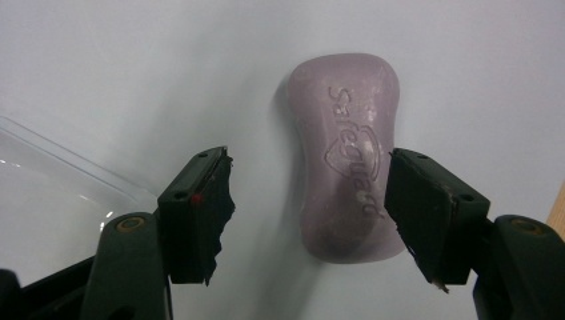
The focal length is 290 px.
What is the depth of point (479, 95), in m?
0.150
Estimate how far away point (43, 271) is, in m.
0.151
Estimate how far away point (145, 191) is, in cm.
15.2
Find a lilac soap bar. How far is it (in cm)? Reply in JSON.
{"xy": [341, 88], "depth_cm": 12.0}
